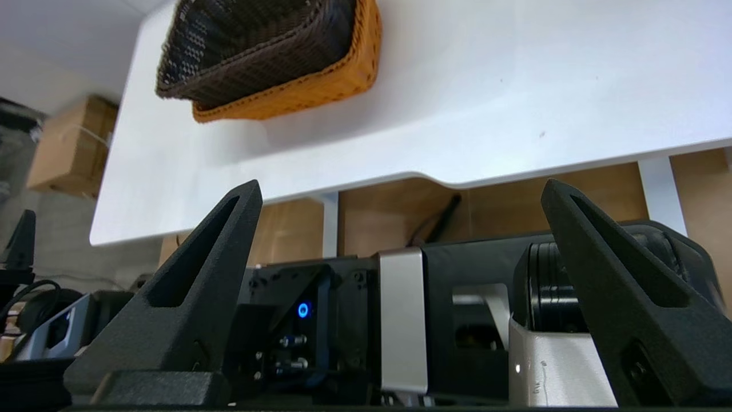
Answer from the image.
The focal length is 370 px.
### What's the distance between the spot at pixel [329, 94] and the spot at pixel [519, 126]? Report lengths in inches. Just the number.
9.6

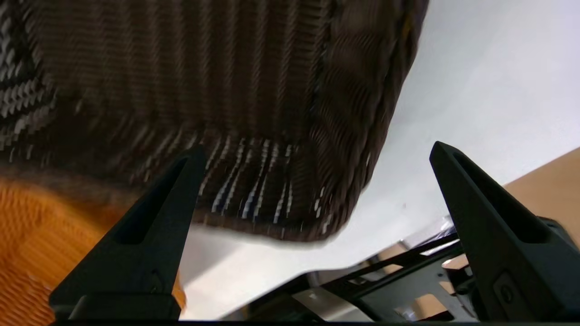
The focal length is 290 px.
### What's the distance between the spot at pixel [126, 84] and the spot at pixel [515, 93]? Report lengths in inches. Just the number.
14.2

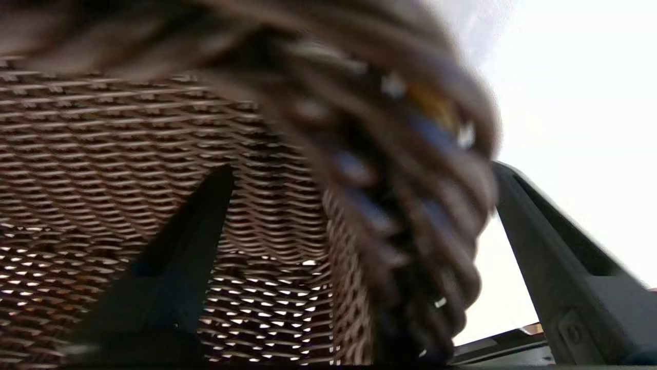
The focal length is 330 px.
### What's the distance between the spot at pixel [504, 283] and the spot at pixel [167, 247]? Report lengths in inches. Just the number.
9.9

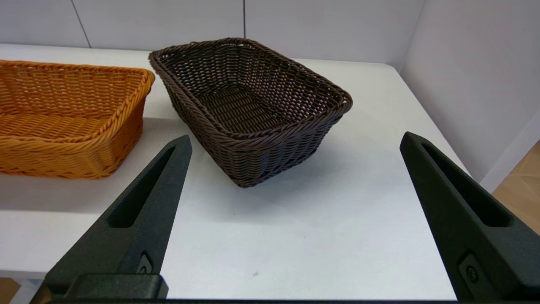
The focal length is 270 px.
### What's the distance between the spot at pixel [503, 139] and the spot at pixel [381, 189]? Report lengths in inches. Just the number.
7.7

